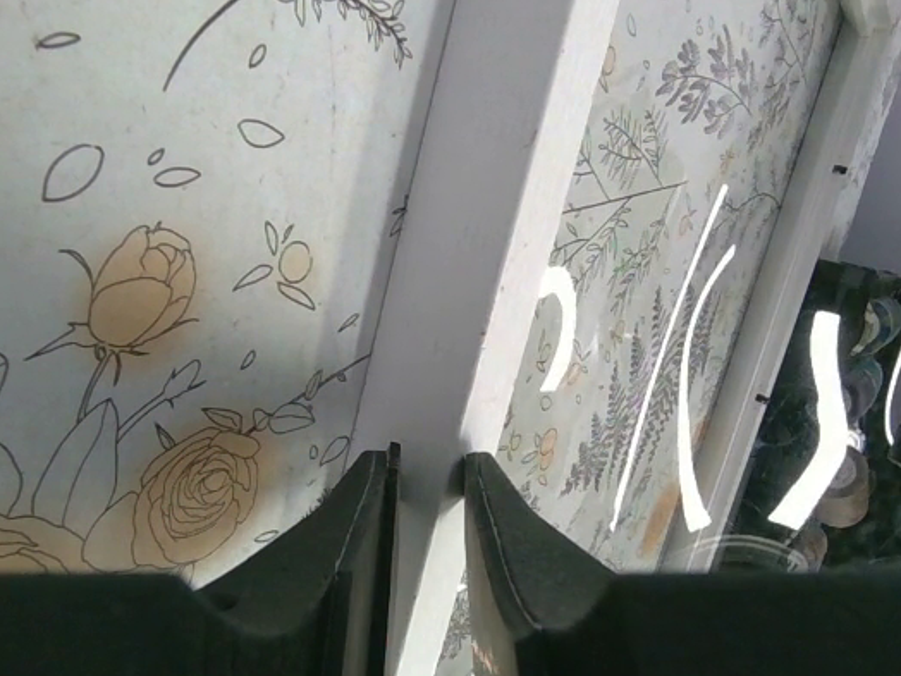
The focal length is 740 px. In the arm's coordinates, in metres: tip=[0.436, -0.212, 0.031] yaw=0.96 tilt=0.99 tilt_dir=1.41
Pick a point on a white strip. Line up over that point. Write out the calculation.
White strip: pixel (723, 184)
Going straight down, the gripper lands at: (429, 458)
Error right in the picture ≈ 0.226 m
Error up in the picture ≈ 0.005 m
Picture right, in the arm's axes = (cos(yaw), sin(yaw)) = (cos(0.96), sin(0.96)) = (0.574, 0.819)
Picture up, in the arm's axes = (-sin(yaw), cos(yaw)) = (-0.819, 0.574)
Move = error right · picture right + error up · picture up = 0.226 · (0.574, 0.819) + 0.005 · (-0.819, 0.574) = (0.126, 0.188) m
New position = tip + move = (0.436, -0.212) + (0.126, 0.188) = (0.562, -0.024) m
Distance to move = √(0.126² + 0.188²) = 0.226 m
Lined up before the move (within 0.02 m)? 0.226 ≥ 0.02, so no
